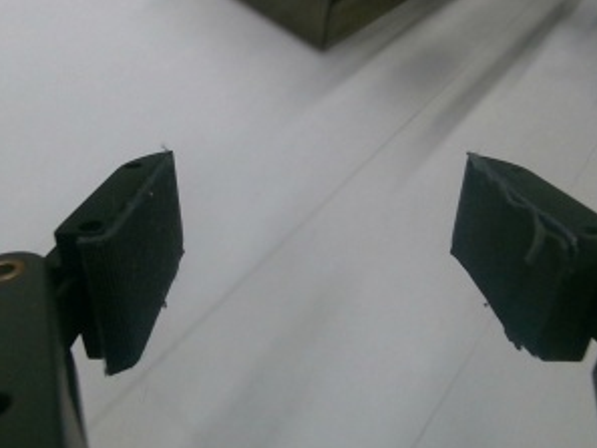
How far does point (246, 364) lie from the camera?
17.0 cm

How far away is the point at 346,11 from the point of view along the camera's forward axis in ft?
0.908

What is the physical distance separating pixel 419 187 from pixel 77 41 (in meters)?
0.227

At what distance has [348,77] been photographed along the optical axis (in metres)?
0.274

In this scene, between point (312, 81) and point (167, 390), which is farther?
point (312, 81)

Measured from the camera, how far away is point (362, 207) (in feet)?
0.715

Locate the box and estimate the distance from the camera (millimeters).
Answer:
(326, 9), 264 millimeters

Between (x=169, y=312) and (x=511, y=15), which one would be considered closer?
(x=169, y=312)

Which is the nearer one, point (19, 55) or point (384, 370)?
point (384, 370)

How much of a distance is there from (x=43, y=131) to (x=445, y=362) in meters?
0.225

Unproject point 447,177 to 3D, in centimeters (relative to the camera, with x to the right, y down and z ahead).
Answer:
(7.9, -2.5, 23.5)

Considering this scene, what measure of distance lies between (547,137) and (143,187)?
0.251 m

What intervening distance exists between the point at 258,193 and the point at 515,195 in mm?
143

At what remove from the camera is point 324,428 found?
16.0 centimetres

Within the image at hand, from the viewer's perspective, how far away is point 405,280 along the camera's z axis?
19.8 cm

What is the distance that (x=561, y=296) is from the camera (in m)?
0.079

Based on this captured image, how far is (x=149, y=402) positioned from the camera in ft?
0.521

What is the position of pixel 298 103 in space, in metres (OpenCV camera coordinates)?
(0.000, -0.071, 0.256)
